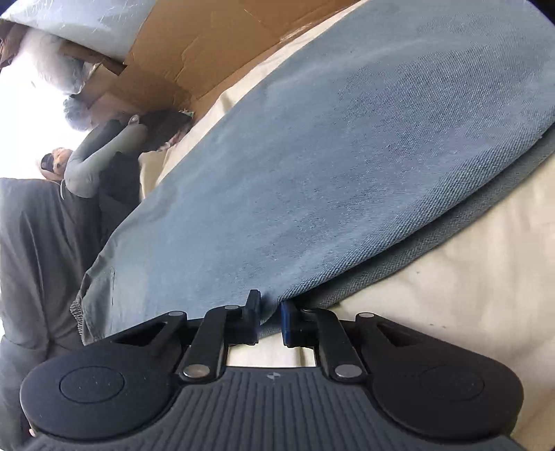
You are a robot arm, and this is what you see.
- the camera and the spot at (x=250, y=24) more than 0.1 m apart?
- Yes
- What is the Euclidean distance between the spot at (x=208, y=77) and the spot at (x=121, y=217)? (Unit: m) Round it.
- 0.35 m
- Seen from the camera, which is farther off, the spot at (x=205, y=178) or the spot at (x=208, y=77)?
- The spot at (x=208, y=77)
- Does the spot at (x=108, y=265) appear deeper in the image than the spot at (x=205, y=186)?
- Yes
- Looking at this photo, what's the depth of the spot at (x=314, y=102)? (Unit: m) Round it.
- 0.18 m
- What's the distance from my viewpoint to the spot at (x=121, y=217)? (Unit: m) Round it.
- 0.46 m
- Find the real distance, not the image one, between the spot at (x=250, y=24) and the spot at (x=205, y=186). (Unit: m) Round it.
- 0.30 m
